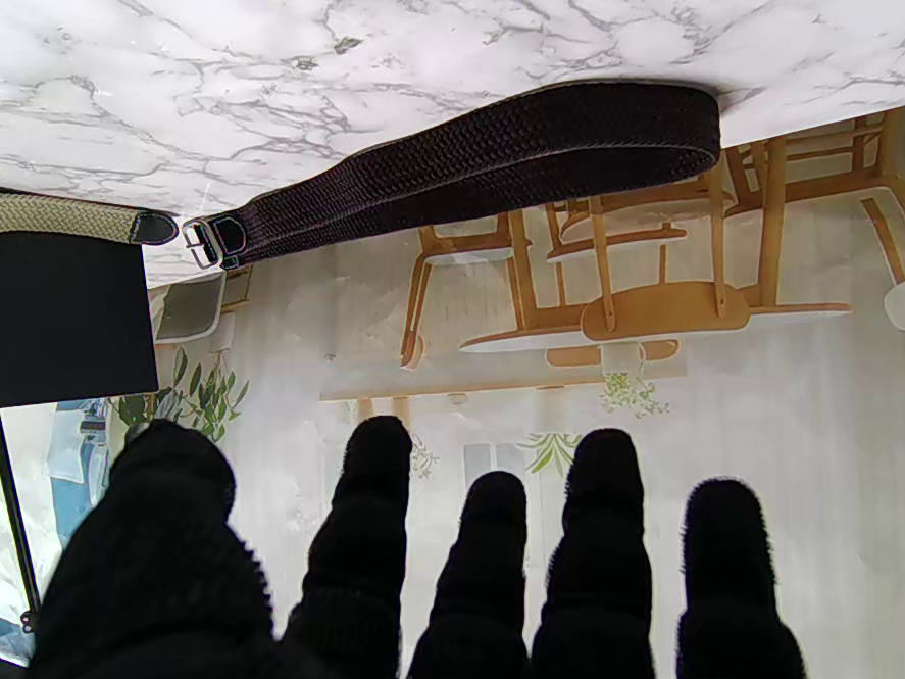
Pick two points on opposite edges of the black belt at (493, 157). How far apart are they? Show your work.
Real span ≈ 35.2 cm
Opposite edges: (237, 208), (717, 113)
Span in the image = √((717 - 237)² + (208 - 113)²) = 489 px
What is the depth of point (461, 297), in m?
0.728
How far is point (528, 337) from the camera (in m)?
0.687
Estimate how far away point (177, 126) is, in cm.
30.2
